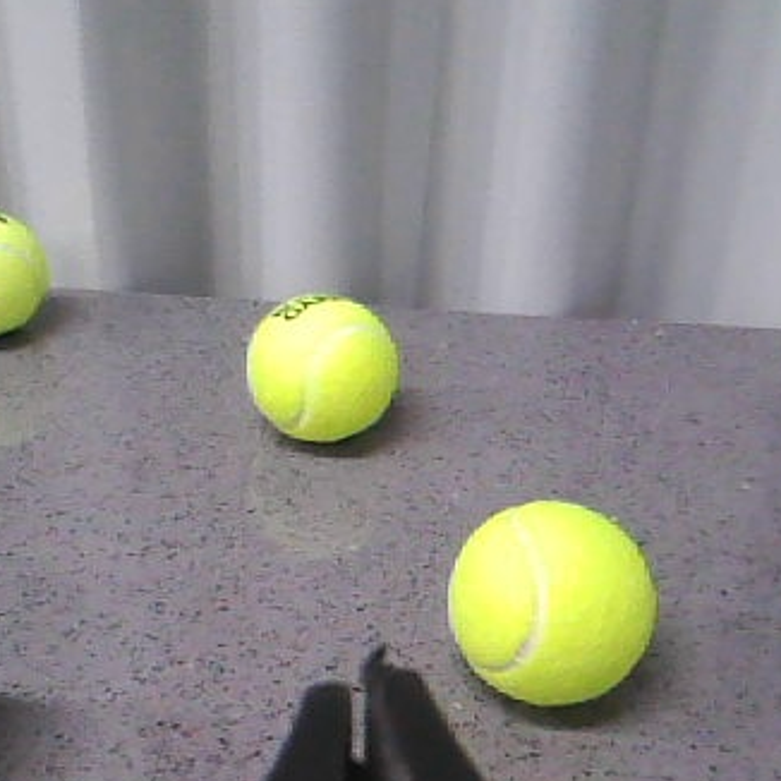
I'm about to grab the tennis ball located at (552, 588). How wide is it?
Maybe 6.5 centimeters.
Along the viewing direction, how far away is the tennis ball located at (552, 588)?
36.6 centimeters.
